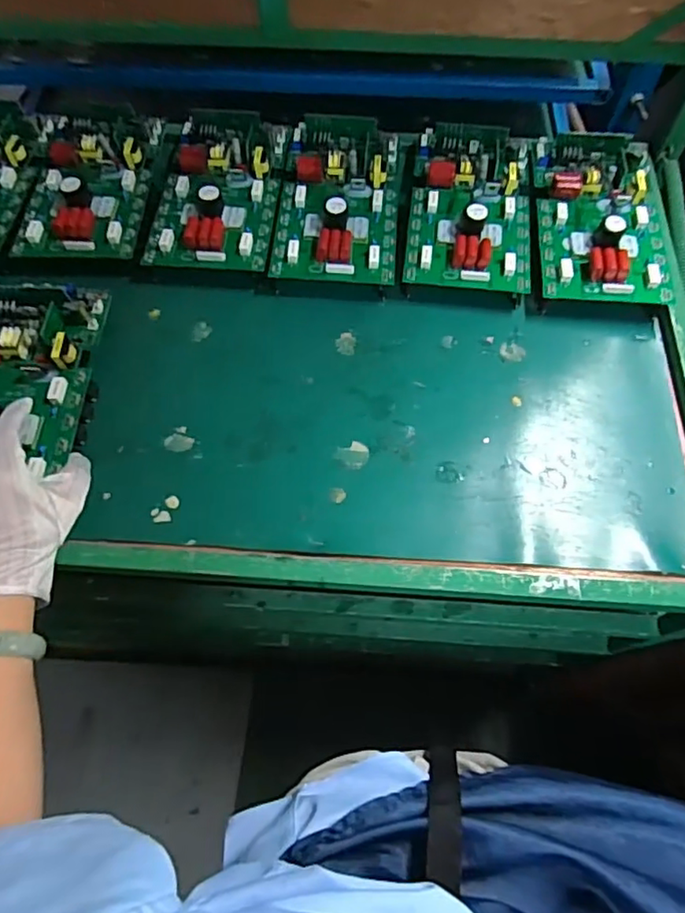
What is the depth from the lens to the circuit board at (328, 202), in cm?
60.2
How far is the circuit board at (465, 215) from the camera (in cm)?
61.8
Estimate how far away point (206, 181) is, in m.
0.602
